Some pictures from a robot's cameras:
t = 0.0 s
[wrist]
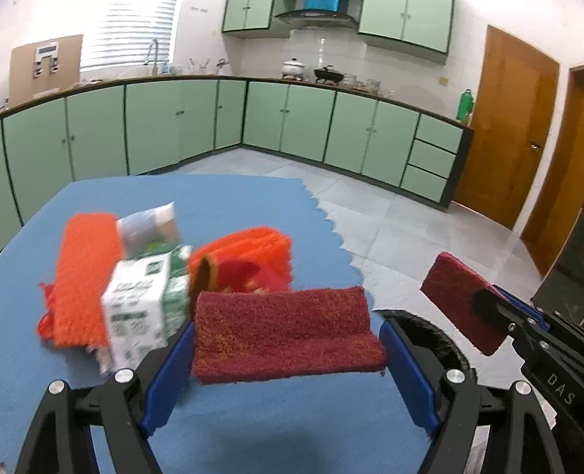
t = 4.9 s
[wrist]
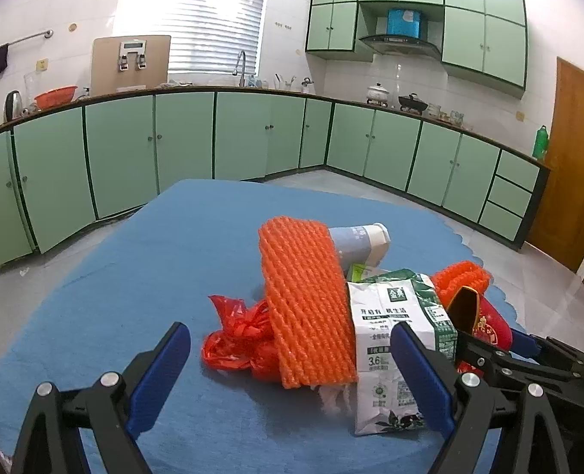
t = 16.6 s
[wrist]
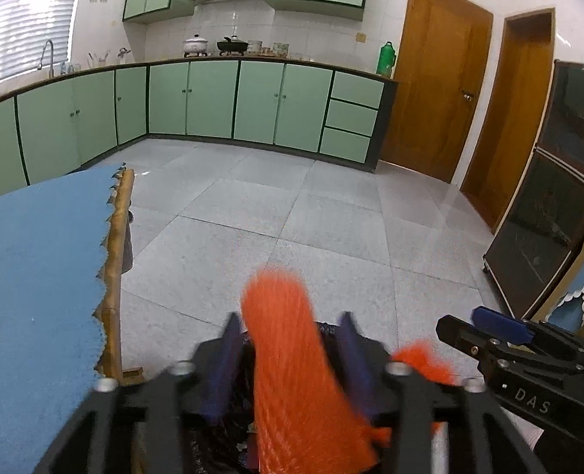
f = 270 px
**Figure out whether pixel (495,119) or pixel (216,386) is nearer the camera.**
Pixel (216,386).

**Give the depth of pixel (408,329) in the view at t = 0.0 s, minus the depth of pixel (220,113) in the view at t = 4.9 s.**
-109.5 centimeters.

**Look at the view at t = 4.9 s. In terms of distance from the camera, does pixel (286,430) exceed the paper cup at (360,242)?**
No.

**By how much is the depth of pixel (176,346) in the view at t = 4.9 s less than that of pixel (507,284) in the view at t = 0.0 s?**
117.6 centimeters.

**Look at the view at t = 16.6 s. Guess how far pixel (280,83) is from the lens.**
178.6 centimeters.

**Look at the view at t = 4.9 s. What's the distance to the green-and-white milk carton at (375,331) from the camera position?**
15.3 centimeters.

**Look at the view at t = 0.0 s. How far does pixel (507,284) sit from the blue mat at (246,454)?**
181.9 centimeters.

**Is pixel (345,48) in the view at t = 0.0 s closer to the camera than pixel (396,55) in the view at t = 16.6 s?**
No.

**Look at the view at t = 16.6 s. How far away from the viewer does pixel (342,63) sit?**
203.8 centimeters.

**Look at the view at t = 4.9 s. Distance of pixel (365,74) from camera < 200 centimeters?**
No.

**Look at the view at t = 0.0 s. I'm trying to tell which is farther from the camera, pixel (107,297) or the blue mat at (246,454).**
Pixel (107,297).

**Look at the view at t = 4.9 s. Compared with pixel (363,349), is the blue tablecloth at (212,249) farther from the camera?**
Yes.

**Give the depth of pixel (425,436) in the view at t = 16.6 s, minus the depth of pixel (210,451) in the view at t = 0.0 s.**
-8.5 centimeters.

